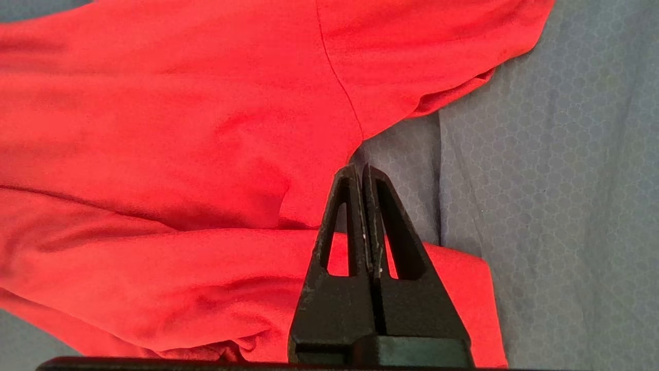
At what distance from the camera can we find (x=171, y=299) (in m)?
0.200

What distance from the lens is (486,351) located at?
0.196 m

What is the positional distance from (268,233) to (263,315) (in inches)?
1.87

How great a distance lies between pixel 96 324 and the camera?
0.204m

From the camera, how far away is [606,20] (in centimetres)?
20.7

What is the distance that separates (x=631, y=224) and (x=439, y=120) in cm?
13.9

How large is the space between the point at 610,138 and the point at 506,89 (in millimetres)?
72

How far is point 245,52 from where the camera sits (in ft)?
0.702

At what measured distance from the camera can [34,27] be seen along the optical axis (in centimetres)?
23.0

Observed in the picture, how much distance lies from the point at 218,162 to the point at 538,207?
0.206 meters

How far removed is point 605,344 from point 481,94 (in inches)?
7.06

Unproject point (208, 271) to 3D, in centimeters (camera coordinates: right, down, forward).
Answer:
(-7.4, 5.0, 19.7)

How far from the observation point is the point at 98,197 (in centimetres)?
21.8

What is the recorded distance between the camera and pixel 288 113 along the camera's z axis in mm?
214

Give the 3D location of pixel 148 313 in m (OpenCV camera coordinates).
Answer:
(-0.111, 0.076, 0.200)

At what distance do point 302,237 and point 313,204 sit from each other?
0.068 feet

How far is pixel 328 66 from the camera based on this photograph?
211 mm

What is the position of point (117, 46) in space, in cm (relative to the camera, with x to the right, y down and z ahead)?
(-14.5, -9.5, 22.2)
